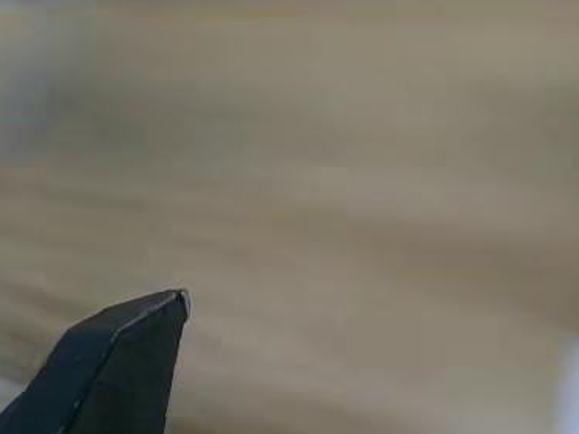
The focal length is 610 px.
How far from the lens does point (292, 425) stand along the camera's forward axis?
0.955 ft

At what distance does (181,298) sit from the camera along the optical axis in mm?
106

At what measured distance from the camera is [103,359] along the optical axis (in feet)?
0.237

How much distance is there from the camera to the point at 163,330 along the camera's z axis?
0.304 feet

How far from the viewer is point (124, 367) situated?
7.6 centimetres

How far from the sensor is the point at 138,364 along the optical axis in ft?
0.265

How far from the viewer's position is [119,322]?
0.081m

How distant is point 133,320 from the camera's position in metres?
0.083
